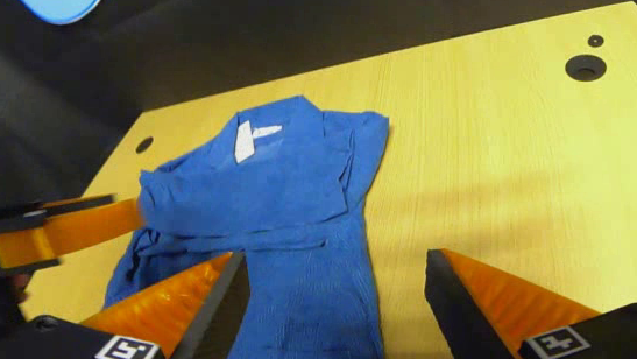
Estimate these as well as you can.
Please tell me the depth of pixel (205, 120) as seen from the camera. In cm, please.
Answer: 73.3 cm or so.
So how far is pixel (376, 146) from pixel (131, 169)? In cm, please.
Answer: 56.8 cm or so.
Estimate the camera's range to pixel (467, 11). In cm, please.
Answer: Depth: 48.1 cm.
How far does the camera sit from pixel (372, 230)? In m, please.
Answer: The depth is 0.405 m.
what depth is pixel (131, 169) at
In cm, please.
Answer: It's roughly 75.7 cm from the lens.
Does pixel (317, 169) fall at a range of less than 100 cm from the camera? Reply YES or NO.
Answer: YES
